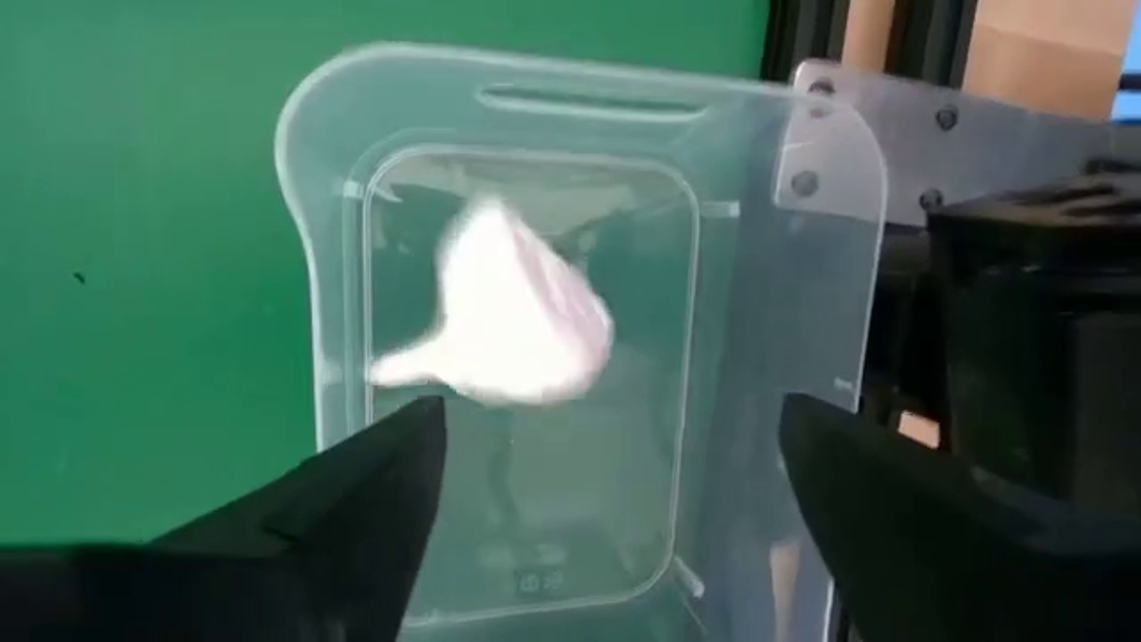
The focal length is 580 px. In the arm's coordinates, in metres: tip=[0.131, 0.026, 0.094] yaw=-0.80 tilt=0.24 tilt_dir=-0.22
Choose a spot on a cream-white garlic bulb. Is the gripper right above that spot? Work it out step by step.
Cream-white garlic bulb: at (517, 312)
Spot straight below the gripper: (564, 339)
Offset right in the image ≈ -0.014 m
Offset up in the image ≈ 0.008 m
Image right, in the arm's axes = (cos(yaw), sin(yaw)) = (cos(-0.80), sin(-0.80)) = (0.697, -0.717)
Image up, in the arm's axes = (-sin(yaw), cos(yaw)) = (0.717, 0.697)
Move = offset right × image right + offset up × image up = -0.014 × (0.697, -0.717) + 0.008 × (0.717, 0.697) = (-0.004, 0.016) m
New position = tip + move = (0.131, 0.026) + (-0.004, 0.016) = (0.127, 0.042) m
Length of the move = √((-0.004)² + 0.016²) = 0.016 m
Lined up (within 0.02 m)? 0.016 < 0.02, so yes
